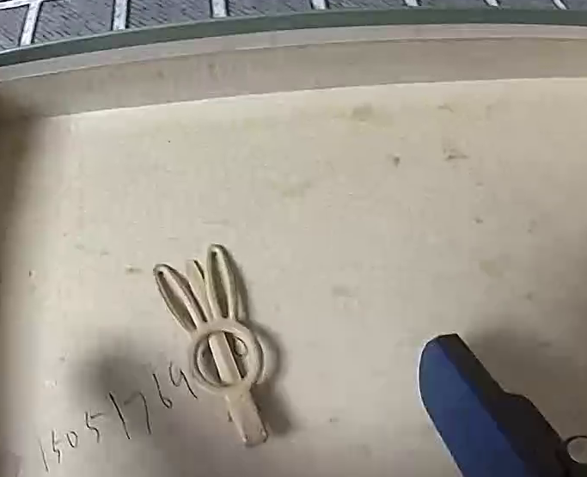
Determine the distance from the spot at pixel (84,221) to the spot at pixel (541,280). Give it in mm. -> 141 millimeters.
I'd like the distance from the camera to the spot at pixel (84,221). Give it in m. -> 0.149 meters.
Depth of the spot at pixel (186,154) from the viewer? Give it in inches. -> 6.3 inches.
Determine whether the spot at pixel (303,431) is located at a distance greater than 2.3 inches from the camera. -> Yep.
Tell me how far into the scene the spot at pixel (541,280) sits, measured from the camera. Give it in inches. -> 6.0 inches.
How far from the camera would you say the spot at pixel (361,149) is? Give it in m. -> 0.166 meters.
